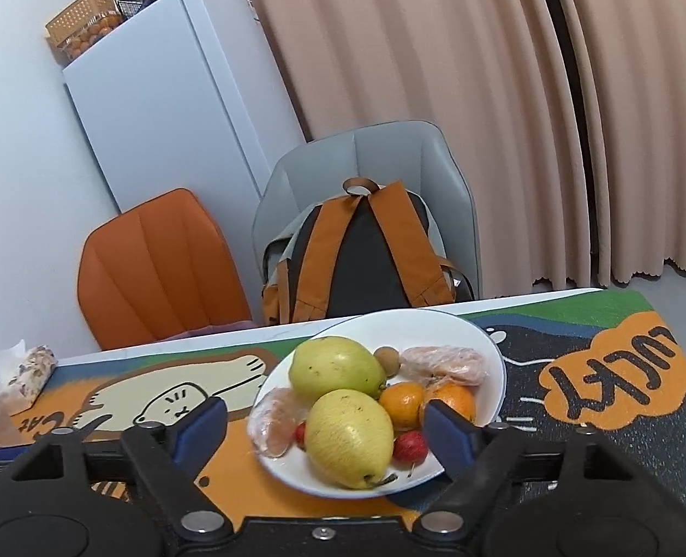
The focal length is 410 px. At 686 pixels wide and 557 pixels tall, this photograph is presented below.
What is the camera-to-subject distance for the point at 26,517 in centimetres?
4.1

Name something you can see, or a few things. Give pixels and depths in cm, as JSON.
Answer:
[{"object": "white plate", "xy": [487, 342], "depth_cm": 31.0}]

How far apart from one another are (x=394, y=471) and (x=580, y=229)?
1426 mm

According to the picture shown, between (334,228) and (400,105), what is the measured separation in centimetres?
81.7

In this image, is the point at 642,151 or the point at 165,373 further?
the point at 642,151

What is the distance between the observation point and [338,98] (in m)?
1.35

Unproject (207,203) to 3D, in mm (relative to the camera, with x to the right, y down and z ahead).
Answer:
(-380, -215, 1095)

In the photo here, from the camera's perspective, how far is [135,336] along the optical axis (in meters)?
1.05

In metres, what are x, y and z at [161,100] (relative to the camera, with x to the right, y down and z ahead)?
(-0.490, -0.502, 0.967)

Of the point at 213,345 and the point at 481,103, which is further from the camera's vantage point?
the point at 481,103

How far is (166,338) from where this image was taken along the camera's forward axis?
1097mm

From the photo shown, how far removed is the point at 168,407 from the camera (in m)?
0.42

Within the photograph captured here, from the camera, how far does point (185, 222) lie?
103.1cm

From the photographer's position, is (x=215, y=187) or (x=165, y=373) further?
(x=215, y=187)

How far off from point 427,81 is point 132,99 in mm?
930

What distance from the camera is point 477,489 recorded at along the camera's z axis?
0.06 meters

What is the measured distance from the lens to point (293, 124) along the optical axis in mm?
1337

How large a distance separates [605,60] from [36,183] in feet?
5.96
